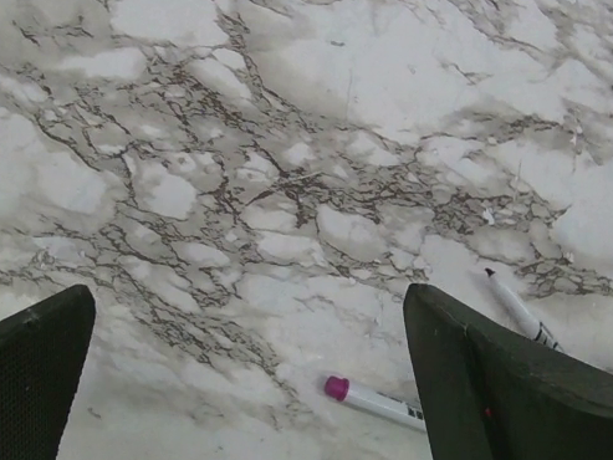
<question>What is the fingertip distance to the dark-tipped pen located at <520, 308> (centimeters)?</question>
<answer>Distance is 19.6 centimeters.</answer>
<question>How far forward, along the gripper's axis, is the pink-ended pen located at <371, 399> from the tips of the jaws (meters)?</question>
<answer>Something like 0.015 meters.</answer>
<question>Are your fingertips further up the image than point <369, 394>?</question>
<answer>Yes.</answer>
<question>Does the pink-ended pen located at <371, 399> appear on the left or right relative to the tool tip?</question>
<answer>Pretty sure it's right.</answer>
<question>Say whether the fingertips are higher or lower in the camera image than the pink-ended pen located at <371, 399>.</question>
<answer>In the camera image, the fingertips appear higher than the pink-ended pen located at <371, 399>.</answer>
